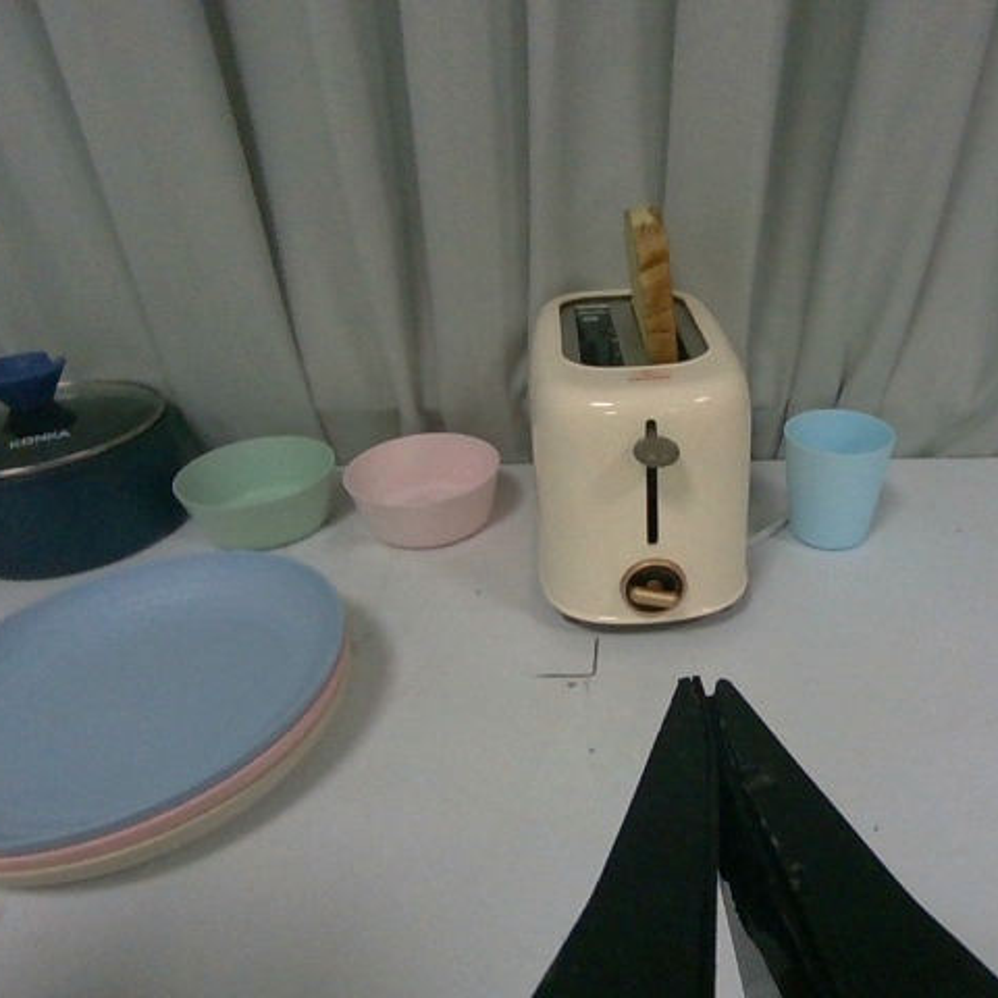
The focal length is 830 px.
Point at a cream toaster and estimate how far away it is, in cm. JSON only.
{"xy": [641, 445], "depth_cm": 44.2}
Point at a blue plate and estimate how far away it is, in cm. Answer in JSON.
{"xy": [125, 695], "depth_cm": 47.6}
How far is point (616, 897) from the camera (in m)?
0.066
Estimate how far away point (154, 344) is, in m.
0.662
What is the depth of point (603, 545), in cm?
48.1
